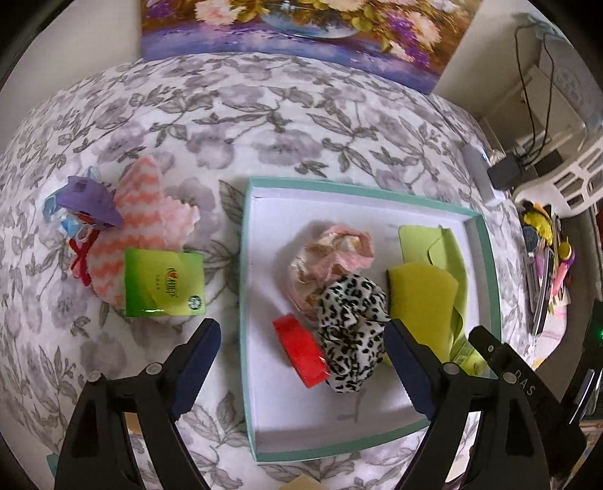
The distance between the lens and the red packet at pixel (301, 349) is 5.2 in.
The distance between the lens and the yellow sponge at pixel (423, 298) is 7.1 in.
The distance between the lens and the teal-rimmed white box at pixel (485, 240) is 9.2 in.
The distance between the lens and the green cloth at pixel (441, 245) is 9.3 in.
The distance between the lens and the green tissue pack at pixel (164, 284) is 5.6 in.
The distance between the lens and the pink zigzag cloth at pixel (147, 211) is 6.0 in.
